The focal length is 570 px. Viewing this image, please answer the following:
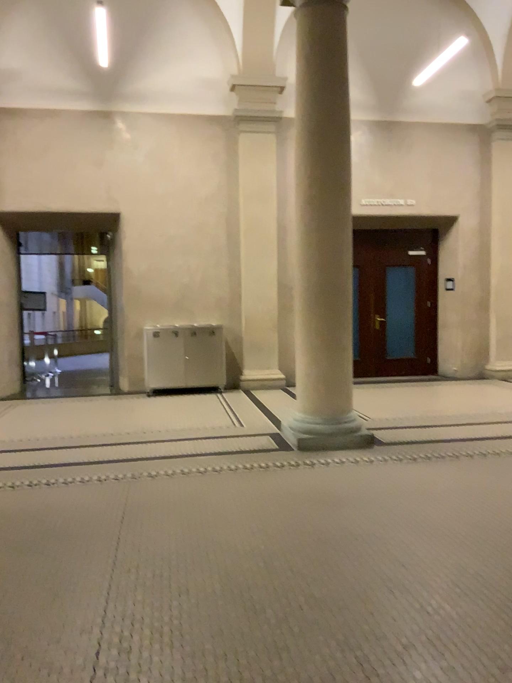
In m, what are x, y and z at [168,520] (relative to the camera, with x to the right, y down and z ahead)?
(-0.53, 1.13, 3.44)

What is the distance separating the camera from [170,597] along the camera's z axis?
2533 millimetres

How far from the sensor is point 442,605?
8.03 feet

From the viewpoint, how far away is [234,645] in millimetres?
2176

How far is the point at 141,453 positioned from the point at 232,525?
6.05ft

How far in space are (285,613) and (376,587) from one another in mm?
473

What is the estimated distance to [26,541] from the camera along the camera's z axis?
3172mm

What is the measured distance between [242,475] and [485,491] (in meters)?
1.75

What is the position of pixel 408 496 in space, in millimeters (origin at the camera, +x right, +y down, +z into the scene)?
(1031, 1092, 3828)

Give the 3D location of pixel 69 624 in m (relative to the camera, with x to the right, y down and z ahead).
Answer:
(-0.76, 1.19, 2.33)

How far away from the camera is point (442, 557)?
114 inches

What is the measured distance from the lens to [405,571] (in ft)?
9.04

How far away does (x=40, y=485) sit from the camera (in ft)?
13.8

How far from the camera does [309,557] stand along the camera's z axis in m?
2.91

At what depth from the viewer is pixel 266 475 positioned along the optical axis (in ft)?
14.3
